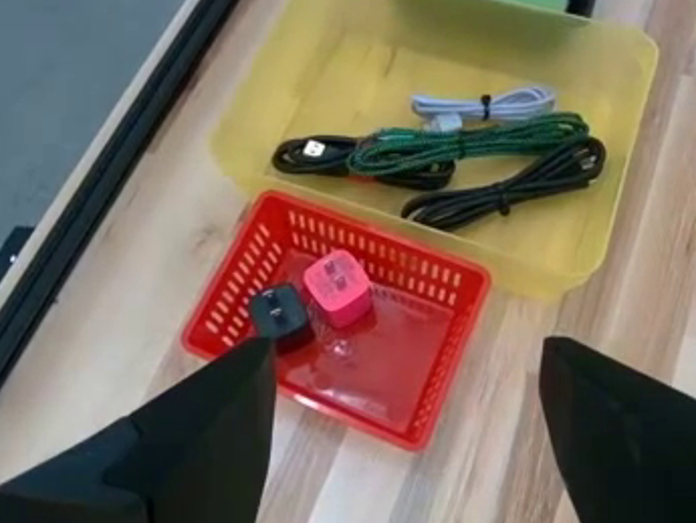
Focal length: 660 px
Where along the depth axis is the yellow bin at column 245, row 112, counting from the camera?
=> Looks like 45.5 centimeters.
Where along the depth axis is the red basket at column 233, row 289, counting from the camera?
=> Looks like 41.0 centimeters.
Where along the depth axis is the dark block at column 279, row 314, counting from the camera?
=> Looks like 39.4 centimeters.
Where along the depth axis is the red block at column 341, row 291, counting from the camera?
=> Looks like 40.0 centimeters.
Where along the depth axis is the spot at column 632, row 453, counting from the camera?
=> Looks like 7.8 centimeters.
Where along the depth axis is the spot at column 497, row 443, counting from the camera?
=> Looks like 39.9 centimeters.
